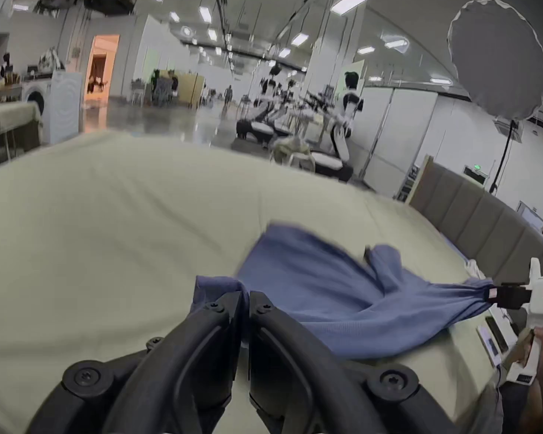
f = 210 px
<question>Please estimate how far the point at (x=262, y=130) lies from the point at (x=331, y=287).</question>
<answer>145.3 inches</answer>
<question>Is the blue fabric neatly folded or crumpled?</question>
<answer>Crumpled</answer>
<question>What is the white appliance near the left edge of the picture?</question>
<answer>A washing machine</answer>
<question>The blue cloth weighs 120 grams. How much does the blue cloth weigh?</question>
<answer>The blue cloth weighs 120 grams.</answer>
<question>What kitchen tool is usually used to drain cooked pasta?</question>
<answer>A colander</answer>
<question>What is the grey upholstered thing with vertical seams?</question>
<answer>A padded headboard</answer>
